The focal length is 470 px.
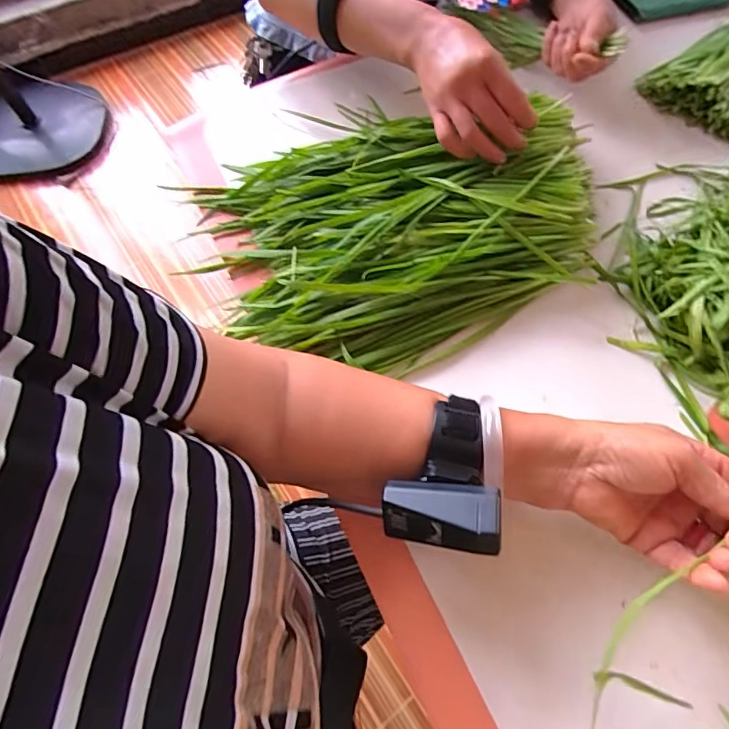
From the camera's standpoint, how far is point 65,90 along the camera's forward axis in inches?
57.33

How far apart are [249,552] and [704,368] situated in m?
0.37

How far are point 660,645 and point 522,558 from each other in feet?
0.32

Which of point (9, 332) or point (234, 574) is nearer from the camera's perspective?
point (9, 332)

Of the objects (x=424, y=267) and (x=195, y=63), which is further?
(x=195, y=63)

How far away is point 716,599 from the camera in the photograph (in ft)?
1.02

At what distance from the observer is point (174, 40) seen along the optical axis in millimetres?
1600

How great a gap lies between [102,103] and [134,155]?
0.19m

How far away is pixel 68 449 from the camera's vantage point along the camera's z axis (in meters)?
0.18

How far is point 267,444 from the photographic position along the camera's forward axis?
0.940 ft

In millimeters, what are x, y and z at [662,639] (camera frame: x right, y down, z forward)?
(194, 176, 308)

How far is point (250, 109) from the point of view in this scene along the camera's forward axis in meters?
1.56

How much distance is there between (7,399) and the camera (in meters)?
0.17

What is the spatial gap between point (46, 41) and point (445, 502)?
203.5 centimetres

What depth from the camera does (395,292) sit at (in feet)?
1.21

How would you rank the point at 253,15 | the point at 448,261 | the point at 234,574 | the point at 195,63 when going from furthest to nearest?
1. the point at 195,63
2. the point at 253,15
3. the point at 448,261
4. the point at 234,574

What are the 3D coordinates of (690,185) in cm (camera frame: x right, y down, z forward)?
(34.1, -18.7, 45.6)

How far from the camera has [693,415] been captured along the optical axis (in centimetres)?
36.1

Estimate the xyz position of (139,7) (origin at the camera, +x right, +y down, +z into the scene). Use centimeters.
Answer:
(-76.3, -121.8, 156.0)

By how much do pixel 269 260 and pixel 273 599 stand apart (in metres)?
0.28

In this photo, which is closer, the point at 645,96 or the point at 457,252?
the point at 457,252

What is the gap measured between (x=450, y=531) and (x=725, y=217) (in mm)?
361

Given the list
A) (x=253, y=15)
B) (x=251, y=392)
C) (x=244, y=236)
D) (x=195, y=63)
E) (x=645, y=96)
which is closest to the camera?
(x=251, y=392)
